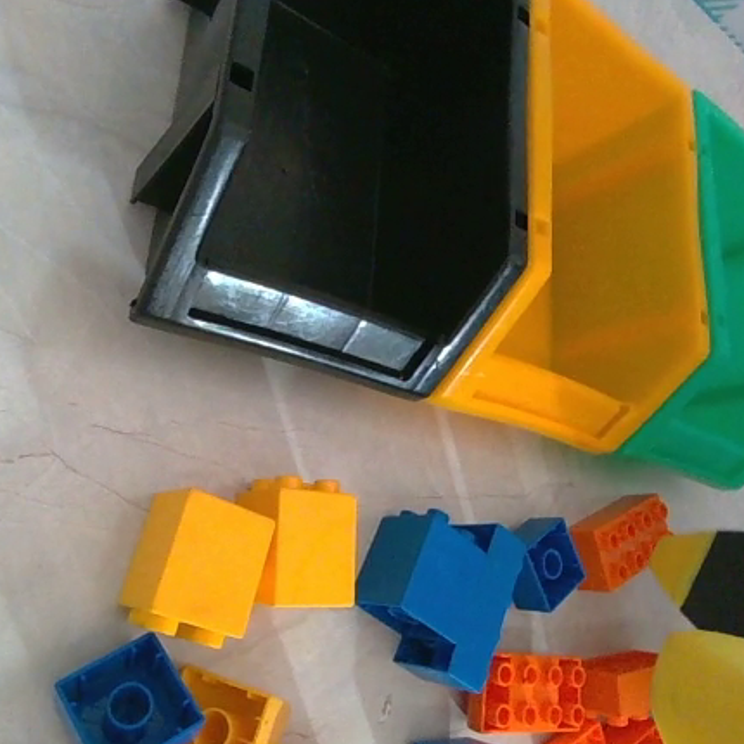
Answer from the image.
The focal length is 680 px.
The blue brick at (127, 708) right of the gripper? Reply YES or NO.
NO

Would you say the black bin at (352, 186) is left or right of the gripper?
right

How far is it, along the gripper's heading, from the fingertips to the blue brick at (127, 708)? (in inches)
2.8in

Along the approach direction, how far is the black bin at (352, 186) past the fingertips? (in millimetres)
247mm

